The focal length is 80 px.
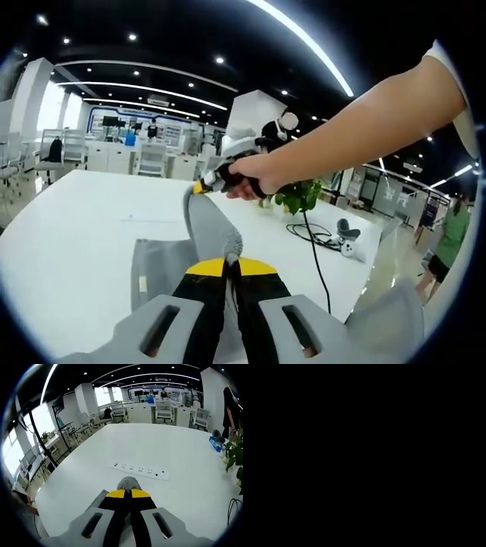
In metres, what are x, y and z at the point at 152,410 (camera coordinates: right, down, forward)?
(0.864, -1.380, 2.251)

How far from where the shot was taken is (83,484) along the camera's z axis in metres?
0.335

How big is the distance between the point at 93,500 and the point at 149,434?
569 millimetres

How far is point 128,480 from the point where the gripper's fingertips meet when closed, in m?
0.012

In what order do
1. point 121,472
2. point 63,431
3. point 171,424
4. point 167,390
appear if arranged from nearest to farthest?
point 121,472, point 63,431, point 171,424, point 167,390

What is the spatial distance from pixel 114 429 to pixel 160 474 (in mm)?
656

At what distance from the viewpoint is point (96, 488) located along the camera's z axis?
31.3 centimetres

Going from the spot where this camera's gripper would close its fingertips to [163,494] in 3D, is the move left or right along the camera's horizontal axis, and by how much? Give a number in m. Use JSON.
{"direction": "right", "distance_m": 0.127}

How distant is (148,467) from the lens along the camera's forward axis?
35.4 cm

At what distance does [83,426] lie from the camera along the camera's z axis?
9.808ft

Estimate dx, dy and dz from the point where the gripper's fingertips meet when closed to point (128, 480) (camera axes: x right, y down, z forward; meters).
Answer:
(-0.006, -0.009, 0.001)

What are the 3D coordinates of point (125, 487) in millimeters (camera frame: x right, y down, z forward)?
(0, 54, 118)

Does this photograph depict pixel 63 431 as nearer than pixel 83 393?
Yes

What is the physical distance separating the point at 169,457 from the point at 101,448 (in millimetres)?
452

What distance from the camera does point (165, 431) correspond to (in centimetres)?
59.8

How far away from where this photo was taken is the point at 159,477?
0.301 m

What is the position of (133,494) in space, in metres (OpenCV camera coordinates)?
(0.010, 0.053, 0.094)

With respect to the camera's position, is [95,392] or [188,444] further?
[95,392]

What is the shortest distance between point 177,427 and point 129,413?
2316mm

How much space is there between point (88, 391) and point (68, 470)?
4.840m

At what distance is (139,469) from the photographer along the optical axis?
357 millimetres

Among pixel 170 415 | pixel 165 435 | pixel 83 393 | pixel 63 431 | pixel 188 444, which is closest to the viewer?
pixel 188 444

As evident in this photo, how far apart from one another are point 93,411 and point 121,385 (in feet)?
13.477

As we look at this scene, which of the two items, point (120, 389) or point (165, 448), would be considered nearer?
point (165, 448)

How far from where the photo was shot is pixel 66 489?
0.318 metres

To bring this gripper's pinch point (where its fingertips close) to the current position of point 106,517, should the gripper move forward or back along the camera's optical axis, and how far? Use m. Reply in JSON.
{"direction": "back", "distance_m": 0.078}

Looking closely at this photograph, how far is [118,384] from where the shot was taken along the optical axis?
5216 millimetres
